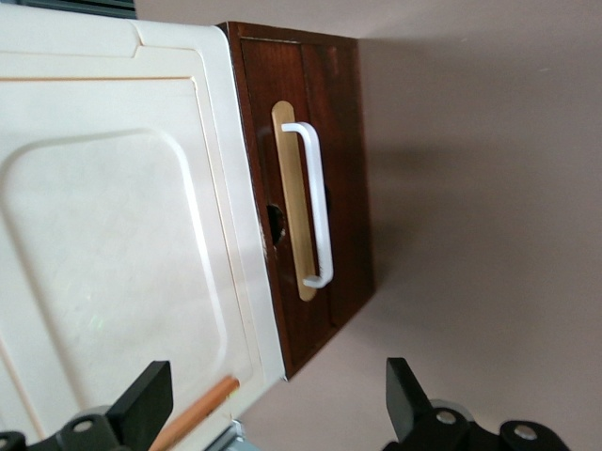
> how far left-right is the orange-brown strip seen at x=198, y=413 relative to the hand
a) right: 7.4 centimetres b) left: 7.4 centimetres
b
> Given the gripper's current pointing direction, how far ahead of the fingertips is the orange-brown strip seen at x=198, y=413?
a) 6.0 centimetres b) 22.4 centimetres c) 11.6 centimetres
c
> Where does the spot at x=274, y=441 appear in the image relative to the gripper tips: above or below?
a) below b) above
a
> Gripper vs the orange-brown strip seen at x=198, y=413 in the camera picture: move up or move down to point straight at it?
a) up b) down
b
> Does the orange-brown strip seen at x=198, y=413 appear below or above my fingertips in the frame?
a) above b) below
b
